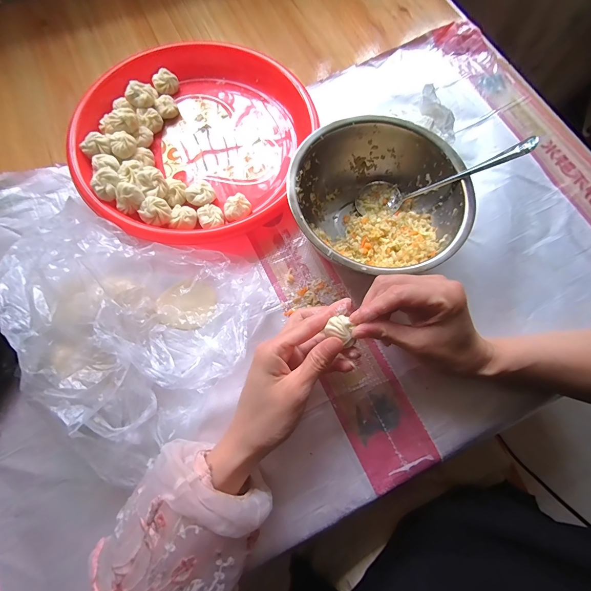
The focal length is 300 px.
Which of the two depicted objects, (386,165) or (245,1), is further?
(245,1)

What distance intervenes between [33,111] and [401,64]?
538 mm

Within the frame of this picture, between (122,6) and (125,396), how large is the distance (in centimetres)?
61.3

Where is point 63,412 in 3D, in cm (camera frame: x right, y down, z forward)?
(-18.4, 9.3, 23.5)

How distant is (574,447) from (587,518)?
0.225m

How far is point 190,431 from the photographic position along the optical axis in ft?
0.943

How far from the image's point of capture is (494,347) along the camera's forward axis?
27.0cm

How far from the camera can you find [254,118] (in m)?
0.412

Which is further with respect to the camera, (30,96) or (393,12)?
(393,12)

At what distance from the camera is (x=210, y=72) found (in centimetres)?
43.0

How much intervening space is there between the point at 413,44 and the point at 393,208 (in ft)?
1.022

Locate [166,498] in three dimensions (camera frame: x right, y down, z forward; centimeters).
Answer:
(-8.8, 13.8, 20.2)

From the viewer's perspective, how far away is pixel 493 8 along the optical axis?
2.860ft

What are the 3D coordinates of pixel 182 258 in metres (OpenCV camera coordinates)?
(-0.117, -0.038, 0.304)

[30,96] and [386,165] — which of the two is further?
[30,96]

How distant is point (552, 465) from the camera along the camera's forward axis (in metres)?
1.061

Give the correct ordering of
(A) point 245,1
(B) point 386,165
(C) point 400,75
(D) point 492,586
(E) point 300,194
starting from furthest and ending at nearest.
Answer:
(A) point 245,1 > (C) point 400,75 > (B) point 386,165 > (E) point 300,194 > (D) point 492,586

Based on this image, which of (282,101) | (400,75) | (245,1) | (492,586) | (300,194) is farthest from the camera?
(245,1)

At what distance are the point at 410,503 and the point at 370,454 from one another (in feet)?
0.509

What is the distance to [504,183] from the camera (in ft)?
1.264

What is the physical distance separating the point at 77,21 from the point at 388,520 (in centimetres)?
84.9

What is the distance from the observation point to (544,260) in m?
0.361

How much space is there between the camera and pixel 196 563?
200 mm
